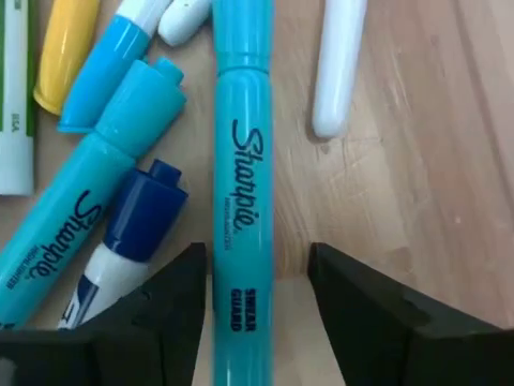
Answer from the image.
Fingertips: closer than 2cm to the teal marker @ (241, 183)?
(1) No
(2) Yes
(1) No
